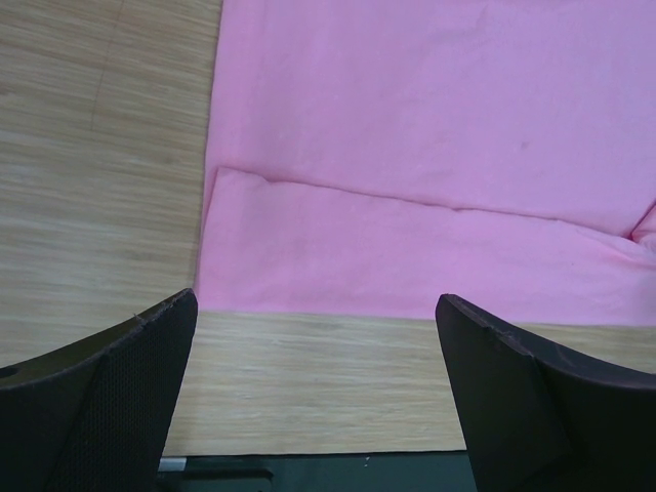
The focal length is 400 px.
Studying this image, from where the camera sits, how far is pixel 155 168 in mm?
272

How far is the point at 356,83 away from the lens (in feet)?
0.98

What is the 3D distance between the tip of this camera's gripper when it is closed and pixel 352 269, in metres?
0.17

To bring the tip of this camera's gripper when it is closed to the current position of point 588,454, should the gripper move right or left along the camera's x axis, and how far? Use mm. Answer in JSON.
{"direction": "right", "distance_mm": 47}

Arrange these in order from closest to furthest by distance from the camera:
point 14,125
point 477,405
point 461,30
point 477,405 < point 14,125 < point 461,30

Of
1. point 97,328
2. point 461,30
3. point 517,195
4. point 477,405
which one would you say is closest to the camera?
point 477,405

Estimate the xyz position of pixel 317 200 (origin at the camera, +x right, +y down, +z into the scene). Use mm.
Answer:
(-9, -36, 304)

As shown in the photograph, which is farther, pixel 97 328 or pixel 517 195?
pixel 517 195

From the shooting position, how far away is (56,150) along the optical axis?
254 mm

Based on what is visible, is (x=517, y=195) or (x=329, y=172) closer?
(x=329, y=172)

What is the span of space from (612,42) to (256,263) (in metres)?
0.37

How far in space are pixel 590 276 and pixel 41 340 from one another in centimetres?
47.2

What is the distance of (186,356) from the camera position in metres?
0.14

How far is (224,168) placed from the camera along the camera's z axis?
0.28m

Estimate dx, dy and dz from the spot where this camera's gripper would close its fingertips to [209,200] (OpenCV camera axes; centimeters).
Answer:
(-8.1, -5.2, 13.5)

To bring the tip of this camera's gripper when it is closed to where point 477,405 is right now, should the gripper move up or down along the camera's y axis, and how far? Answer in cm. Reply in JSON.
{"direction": "down", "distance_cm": 2.6}

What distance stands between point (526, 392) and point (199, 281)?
24.5 centimetres

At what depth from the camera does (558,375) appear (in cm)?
7.5

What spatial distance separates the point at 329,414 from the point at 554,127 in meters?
0.32

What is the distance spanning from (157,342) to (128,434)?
2.4 centimetres

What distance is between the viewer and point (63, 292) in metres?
0.27

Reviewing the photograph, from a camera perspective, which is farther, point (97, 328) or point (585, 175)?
point (585, 175)

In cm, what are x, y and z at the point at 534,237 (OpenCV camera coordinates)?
(18.9, -1.0, 36.7)

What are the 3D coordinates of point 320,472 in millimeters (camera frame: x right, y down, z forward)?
(-7, 194, 346)

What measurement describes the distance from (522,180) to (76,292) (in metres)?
0.36

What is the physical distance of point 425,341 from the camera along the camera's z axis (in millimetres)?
355

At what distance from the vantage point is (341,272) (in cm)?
32.0
